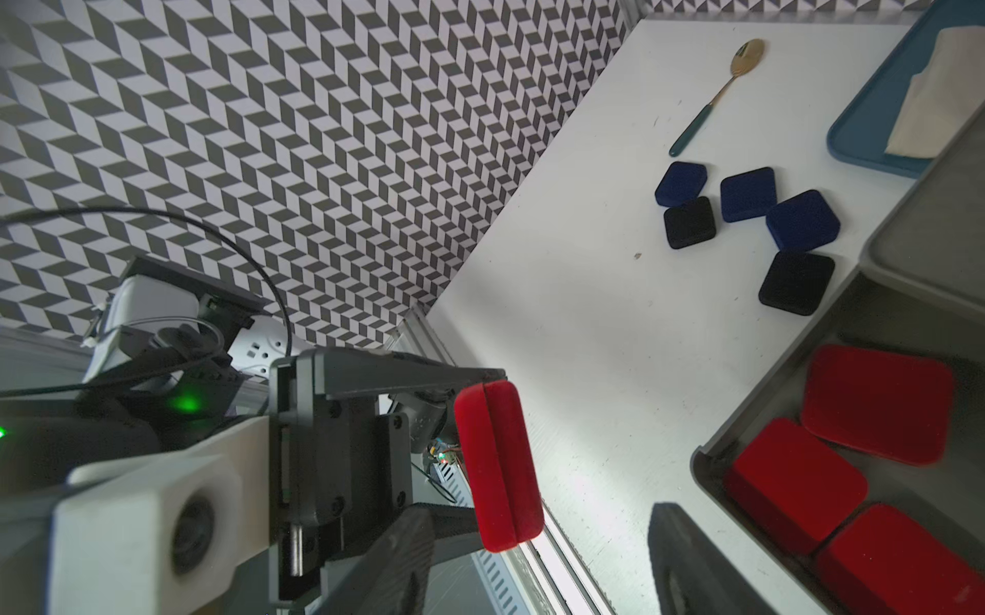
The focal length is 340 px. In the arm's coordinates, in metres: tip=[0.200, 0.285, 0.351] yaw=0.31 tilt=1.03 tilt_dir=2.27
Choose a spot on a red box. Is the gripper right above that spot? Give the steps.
Red box: pixel (791, 483)
Going straight down, the gripper lands at: (700, 509)
Offset right in the picture ≈ 0.072 m
Offset up in the picture ≈ 0.014 m
Picture right, in the arm's axes = (cos(yaw), sin(yaw)) = (cos(0.31), sin(0.31)) = (0.952, 0.305)
Picture up, in the arm's axes = (-sin(yaw), cos(yaw)) = (-0.305, 0.952)
Move = offset right * picture right + offset up * picture up = 0.072 * (0.952, 0.305) + 0.014 * (-0.305, 0.952) = (0.064, 0.035) m
Goal = tip + move = (0.200, 0.285) + (0.064, 0.035) = (0.264, 0.320) m
Length of the move = sqrt(0.064^2 + 0.035^2) = 0.073 m
Lined up (within 0.02 m)? 0.073 >= 0.02, so no
